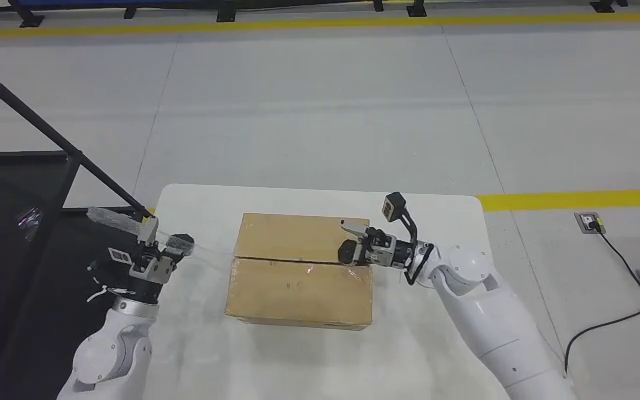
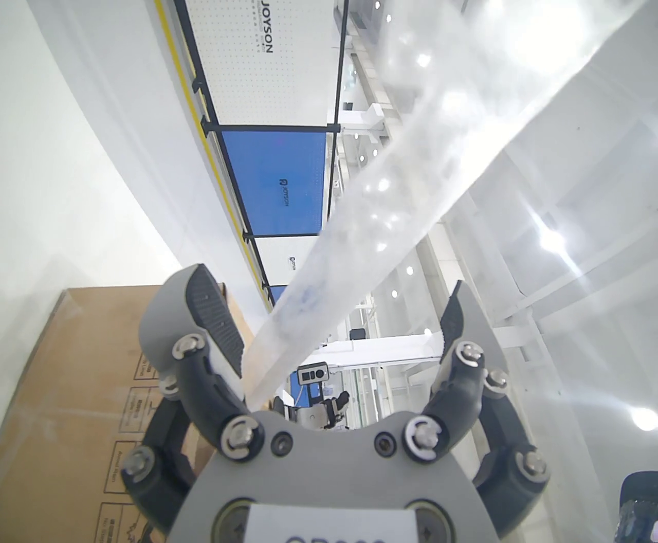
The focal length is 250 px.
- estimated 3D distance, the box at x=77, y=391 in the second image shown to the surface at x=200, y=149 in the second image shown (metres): 2.29
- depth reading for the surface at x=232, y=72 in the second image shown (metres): 1.75
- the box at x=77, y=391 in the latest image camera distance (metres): 0.18
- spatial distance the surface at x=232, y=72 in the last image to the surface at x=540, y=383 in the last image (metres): 6.51
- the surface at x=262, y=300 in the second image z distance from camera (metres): 4.39
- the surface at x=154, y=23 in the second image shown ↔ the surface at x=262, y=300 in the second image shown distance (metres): 3.68
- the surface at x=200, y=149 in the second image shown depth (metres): 1.98
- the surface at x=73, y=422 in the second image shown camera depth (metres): 0.17
